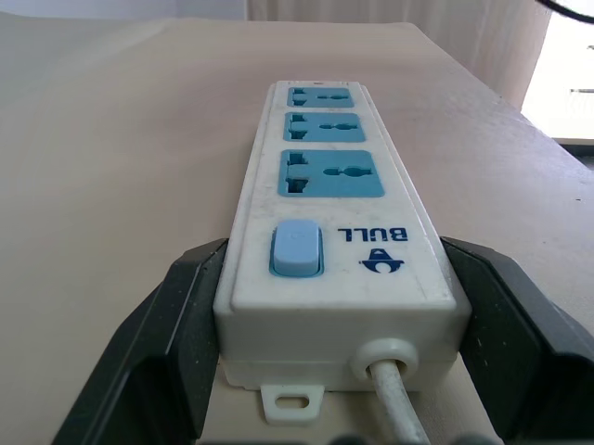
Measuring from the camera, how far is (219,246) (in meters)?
0.10

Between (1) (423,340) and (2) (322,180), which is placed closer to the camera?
(1) (423,340)

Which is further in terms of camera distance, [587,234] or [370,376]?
[587,234]

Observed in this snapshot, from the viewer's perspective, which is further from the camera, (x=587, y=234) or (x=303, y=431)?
(x=587, y=234)

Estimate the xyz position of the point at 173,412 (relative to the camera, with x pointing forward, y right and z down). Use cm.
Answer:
(6.5, -2.2, 3.4)

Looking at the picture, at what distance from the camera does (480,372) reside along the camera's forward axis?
3.00 inches

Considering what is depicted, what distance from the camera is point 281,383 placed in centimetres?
9.3

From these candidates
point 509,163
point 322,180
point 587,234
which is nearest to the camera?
point 322,180

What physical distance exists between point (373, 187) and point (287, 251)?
0.04 meters

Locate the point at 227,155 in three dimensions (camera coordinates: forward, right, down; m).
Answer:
(0.206, -0.039, -0.039)

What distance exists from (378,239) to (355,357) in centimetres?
3.0

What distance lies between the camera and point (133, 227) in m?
0.15

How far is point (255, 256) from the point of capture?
91 mm

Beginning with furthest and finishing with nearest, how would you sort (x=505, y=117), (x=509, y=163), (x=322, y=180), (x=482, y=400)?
(x=505, y=117) > (x=509, y=163) > (x=322, y=180) > (x=482, y=400)

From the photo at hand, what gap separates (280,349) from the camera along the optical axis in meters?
0.09

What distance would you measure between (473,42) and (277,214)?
1.17 metres

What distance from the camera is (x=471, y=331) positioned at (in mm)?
80

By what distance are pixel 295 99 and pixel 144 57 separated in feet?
0.92

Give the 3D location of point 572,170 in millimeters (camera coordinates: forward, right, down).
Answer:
(197, 150, -29)

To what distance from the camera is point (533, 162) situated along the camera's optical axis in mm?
204

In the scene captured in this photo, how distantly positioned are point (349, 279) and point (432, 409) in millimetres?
40

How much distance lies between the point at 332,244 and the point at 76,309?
0.08m

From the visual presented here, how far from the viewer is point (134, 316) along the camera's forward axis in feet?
0.22
